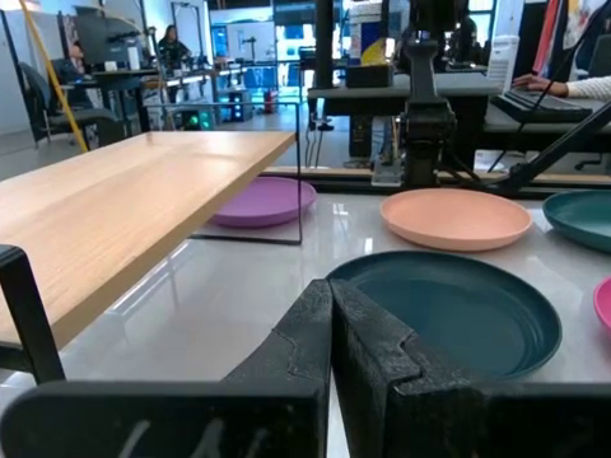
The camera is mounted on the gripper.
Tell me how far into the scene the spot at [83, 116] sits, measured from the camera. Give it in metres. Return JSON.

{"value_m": 2.723}

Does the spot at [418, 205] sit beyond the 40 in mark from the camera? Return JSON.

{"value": false}

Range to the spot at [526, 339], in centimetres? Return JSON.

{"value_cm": 35.2}

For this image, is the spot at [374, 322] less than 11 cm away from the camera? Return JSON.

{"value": true}

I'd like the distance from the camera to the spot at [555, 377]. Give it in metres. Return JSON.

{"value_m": 0.321}

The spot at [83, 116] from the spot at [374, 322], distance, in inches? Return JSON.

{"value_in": 123.9}

